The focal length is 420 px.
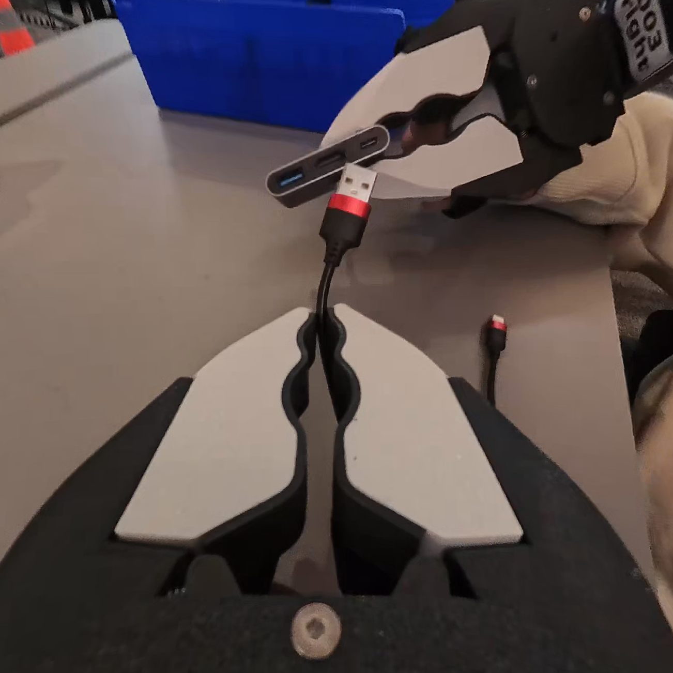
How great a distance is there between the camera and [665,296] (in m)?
1.279

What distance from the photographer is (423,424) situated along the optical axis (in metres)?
0.083

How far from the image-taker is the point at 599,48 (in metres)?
0.209

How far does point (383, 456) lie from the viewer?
76 millimetres

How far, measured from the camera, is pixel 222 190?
13.64 inches

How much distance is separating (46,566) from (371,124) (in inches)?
7.72

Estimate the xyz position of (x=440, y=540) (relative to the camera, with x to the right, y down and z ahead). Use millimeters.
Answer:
(15, 31, 63)

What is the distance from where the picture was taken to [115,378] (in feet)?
0.722

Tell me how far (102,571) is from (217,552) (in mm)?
16

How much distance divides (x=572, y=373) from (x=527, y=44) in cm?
16.3

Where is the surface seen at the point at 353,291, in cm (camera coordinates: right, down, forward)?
(1.0, -2.8, 26.6)

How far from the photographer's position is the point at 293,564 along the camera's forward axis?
16.2cm

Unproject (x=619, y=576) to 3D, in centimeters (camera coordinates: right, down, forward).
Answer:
(3.9, 3.4, 5.9)

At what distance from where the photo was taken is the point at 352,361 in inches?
3.95

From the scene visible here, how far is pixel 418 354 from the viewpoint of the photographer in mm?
104

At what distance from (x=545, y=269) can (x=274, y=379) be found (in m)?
0.246

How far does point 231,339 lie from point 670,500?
30.3cm
